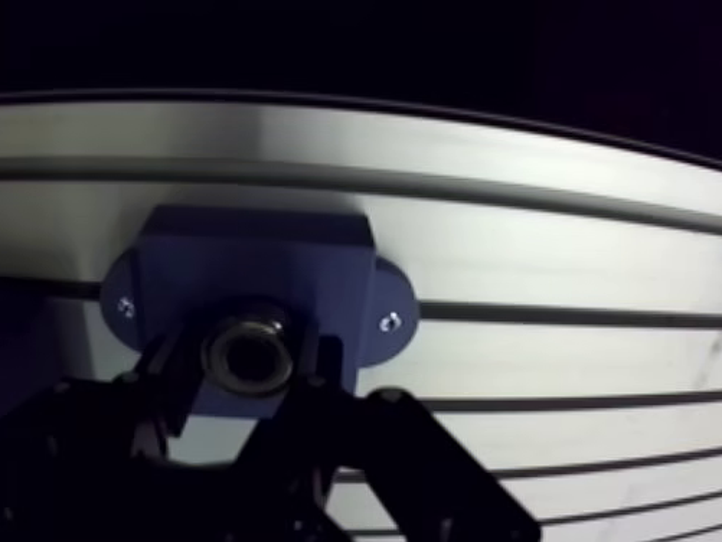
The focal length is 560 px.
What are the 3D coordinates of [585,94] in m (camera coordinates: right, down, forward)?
(0.080, -0.063, 0.179)

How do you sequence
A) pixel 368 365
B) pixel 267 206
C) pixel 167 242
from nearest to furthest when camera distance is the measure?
pixel 167 242
pixel 267 206
pixel 368 365

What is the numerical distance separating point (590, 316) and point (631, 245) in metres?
0.038

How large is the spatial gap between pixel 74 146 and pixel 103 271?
0.050m

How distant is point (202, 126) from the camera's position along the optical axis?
171mm

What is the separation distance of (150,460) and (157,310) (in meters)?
0.084

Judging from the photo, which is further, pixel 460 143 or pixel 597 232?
pixel 597 232

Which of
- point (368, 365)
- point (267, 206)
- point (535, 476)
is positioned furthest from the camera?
point (535, 476)

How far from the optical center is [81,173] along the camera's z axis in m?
0.177

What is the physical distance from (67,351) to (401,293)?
0.141 m

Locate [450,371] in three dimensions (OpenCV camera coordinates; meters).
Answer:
(0.038, 0.042, 0.230)

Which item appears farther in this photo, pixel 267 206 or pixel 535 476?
pixel 535 476

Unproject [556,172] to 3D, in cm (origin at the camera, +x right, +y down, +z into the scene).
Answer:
(7.1, -3.6, 19.0)

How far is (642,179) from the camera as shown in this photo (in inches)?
7.63

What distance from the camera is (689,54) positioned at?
172 millimetres

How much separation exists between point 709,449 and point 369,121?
0.296 metres

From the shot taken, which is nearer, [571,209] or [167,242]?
[167,242]

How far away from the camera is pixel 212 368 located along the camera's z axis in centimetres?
17.2

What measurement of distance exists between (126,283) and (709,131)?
0.235 m

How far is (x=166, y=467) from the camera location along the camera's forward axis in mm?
95

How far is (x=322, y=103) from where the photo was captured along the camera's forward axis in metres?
0.174

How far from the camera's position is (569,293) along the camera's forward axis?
21.7 cm

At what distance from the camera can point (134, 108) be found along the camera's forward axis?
165 mm
